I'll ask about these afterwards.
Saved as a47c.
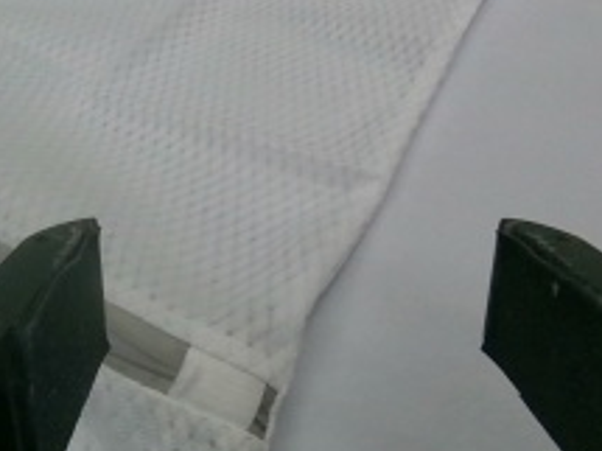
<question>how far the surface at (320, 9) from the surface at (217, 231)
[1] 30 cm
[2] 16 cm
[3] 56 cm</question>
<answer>[2]</answer>
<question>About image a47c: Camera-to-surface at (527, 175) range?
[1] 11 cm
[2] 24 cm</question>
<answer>[2]</answer>
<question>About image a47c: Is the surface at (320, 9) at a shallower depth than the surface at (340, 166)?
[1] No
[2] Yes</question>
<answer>[1]</answer>
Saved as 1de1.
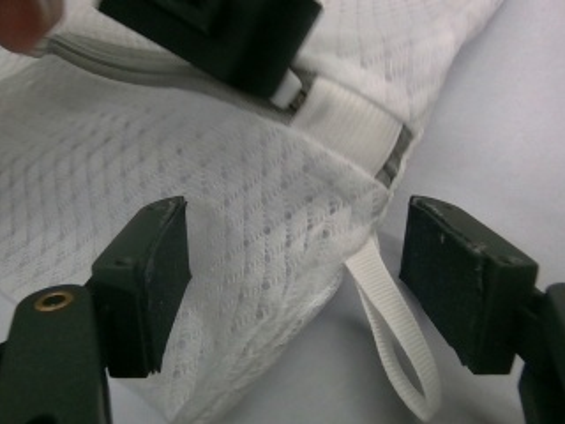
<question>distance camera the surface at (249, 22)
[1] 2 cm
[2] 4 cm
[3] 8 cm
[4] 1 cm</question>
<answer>[3]</answer>
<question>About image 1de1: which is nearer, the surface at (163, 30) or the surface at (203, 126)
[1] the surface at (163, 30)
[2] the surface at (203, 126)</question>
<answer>[1]</answer>
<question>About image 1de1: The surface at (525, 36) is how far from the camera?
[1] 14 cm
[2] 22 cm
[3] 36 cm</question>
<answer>[1]</answer>
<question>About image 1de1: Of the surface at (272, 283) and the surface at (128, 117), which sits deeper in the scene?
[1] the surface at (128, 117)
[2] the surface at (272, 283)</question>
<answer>[1]</answer>
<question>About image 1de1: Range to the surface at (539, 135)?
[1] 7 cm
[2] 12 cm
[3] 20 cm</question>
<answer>[2]</answer>
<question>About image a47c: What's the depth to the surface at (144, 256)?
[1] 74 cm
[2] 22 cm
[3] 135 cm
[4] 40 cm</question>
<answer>[2]</answer>
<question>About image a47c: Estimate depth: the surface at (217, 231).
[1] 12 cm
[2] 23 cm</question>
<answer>[2]</answer>
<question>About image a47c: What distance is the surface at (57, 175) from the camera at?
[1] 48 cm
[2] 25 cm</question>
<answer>[2]</answer>
